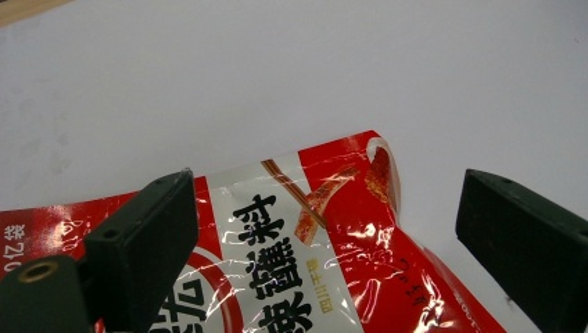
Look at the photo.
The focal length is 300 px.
Guess how far the red sachet near 333,264 is from the lens. Measure in centimetres.
15.2
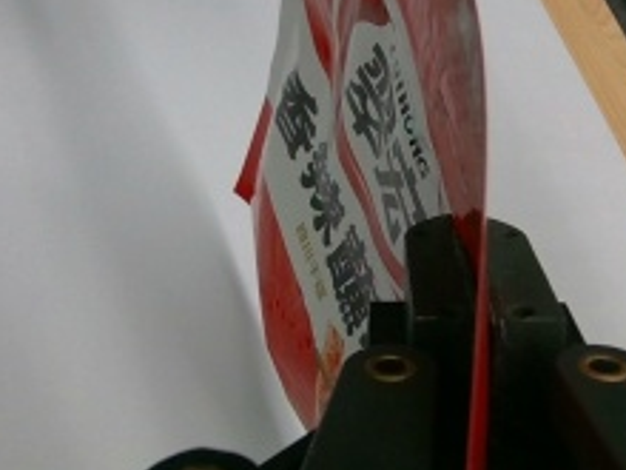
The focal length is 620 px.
Guess how far the red snack bag near 382,126 is from the lens. Measure in centimetres.
13.6
